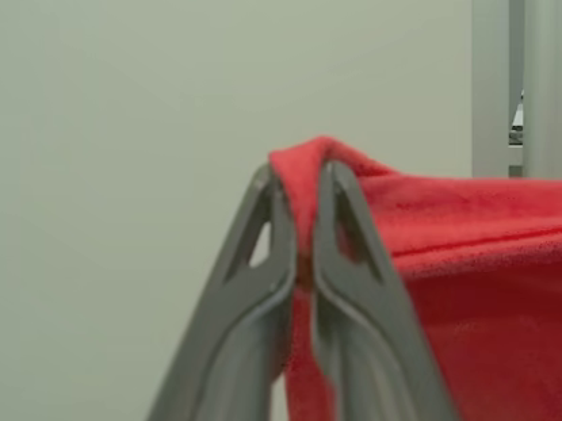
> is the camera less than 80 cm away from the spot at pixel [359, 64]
yes
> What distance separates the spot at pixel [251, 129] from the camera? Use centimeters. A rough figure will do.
Estimated at 47 cm.
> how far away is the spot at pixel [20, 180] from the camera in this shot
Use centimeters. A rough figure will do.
I'd estimate 46 cm.
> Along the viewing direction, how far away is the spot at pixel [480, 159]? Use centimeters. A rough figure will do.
Roughly 49 cm from the viewpoint.
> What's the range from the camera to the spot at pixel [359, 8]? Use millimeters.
That's 468 mm.
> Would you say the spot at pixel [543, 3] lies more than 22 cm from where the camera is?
yes
